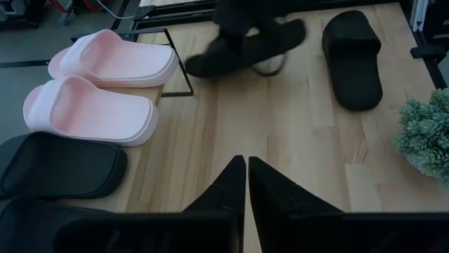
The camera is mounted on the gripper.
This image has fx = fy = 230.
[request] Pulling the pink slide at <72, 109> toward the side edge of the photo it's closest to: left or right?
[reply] Left
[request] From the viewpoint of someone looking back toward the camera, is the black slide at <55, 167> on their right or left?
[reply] Right
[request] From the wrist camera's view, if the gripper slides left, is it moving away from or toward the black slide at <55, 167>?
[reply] Toward
